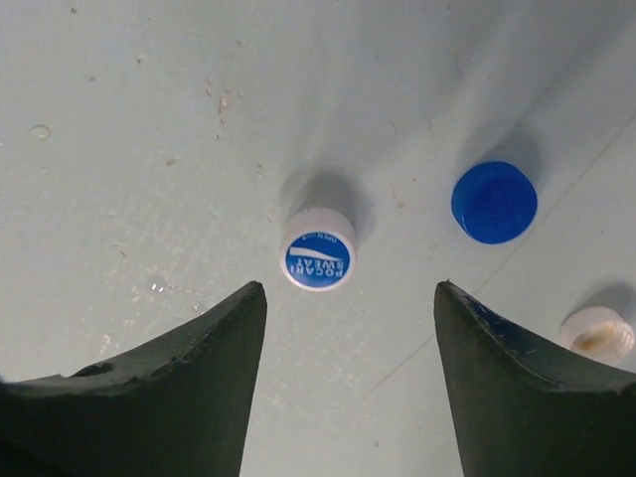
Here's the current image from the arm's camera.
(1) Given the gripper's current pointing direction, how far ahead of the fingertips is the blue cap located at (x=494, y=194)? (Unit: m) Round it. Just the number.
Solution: 0.03
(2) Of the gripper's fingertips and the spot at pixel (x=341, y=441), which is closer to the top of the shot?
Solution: The gripper's fingertips.
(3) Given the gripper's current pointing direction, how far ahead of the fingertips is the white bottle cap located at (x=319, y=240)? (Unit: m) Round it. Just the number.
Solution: 0.02
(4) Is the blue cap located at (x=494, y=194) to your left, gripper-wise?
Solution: Nope.
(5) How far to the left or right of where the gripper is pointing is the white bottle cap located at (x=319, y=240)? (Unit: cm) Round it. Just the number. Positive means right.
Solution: -1
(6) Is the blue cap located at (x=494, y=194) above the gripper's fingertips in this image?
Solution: Yep.
